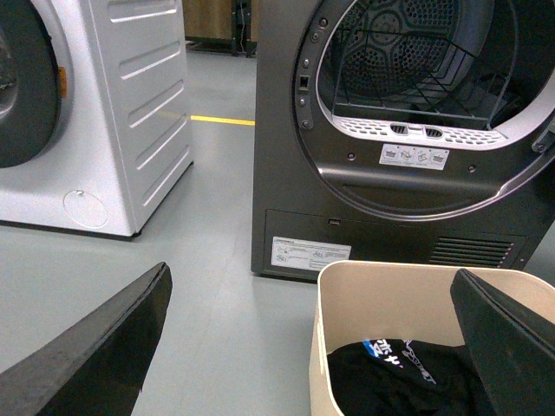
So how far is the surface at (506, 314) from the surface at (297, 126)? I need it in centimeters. about 55.5 centimeters
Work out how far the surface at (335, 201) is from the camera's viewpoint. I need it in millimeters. about 658 millimeters
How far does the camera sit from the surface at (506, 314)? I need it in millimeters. about 78 millimeters
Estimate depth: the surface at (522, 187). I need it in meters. about 0.616 meters
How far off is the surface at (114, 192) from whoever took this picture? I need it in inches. about 31.9 inches
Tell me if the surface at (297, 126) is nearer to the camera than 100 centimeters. yes
